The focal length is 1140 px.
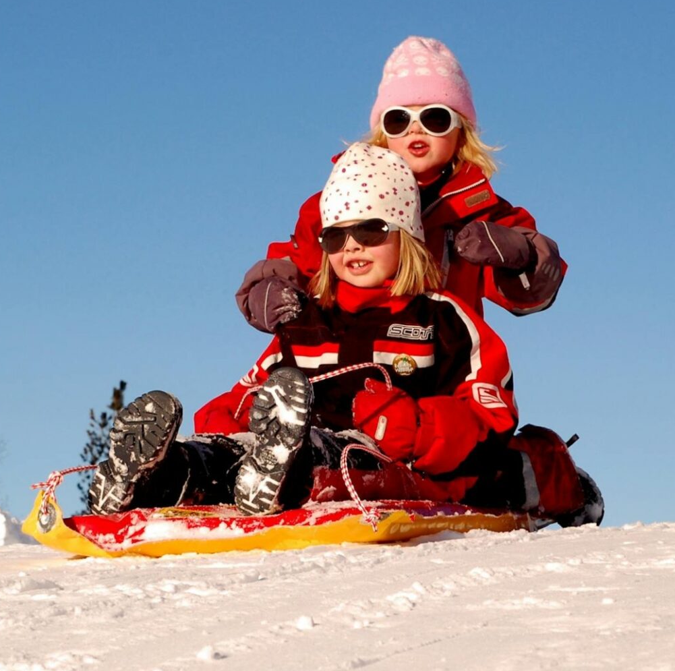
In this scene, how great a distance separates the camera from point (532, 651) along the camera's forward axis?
1.87m

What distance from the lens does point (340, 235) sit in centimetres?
437

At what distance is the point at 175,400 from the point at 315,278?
3.78 feet

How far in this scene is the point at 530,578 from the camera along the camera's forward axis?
264cm

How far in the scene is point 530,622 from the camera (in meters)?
2.11

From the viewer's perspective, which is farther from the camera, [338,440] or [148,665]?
[338,440]

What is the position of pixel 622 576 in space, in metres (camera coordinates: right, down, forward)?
(0.66, 0.56, 2.64)

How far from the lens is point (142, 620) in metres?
2.32

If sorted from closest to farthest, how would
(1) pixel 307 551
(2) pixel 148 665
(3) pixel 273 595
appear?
(2) pixel 148 665 → (3) pixel 273 595 → (1) pixel 307 551

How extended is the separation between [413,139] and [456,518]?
183cm

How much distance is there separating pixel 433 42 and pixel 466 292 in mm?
1422

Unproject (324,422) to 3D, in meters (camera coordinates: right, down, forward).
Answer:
(-0.05, 0.33, 4.32)

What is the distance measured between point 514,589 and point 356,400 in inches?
62.0

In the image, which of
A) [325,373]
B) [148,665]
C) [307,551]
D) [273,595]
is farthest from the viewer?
[325,373]

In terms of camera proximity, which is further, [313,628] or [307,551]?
[307,551]

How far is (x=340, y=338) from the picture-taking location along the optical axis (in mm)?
4340

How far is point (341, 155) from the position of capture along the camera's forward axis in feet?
15.9

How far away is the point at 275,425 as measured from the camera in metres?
3.54

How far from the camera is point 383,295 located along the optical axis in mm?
4348

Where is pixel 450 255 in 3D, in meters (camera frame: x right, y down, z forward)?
(0.48, -0.34, 4.86)

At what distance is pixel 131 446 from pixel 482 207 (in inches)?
79.3

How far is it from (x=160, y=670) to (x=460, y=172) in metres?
3.45

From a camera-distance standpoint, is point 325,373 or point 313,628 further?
point 325,373
